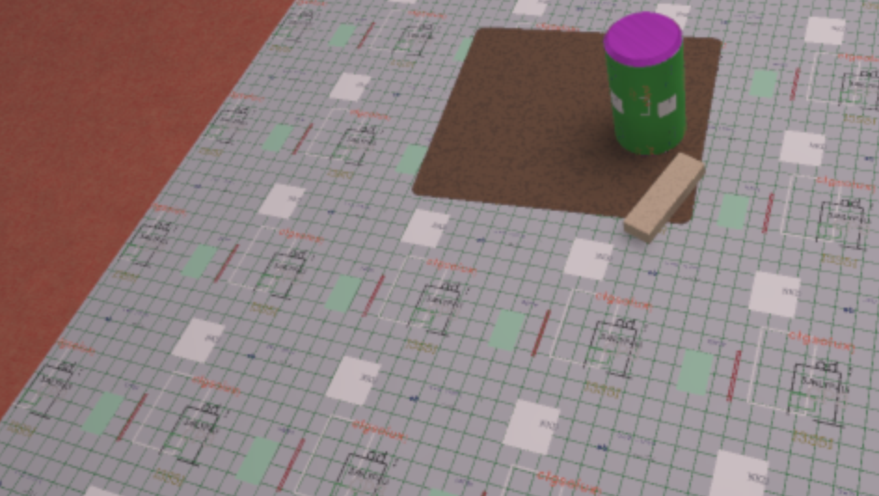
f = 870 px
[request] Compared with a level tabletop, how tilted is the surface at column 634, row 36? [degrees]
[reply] 0°
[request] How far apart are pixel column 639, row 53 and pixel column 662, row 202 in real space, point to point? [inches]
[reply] 5.1 in
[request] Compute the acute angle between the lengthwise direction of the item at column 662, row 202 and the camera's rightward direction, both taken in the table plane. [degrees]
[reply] 48°
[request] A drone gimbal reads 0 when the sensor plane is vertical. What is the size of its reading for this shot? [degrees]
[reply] 52°
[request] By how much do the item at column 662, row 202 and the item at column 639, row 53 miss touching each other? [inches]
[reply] 0.6 in
